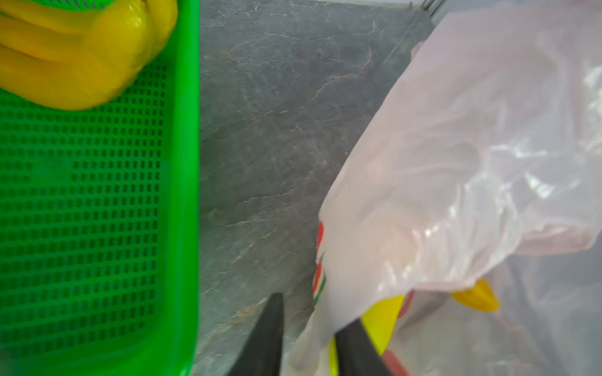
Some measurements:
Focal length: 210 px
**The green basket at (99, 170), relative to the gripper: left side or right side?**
Left

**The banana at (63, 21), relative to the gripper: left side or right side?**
Left

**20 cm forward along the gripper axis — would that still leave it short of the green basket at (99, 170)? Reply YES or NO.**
NO

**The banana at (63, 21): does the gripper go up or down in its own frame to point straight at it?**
Up

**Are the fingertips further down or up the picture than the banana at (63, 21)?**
Down

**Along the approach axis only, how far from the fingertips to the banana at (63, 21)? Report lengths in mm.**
180 mm

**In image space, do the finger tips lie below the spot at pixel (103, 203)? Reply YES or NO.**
YES

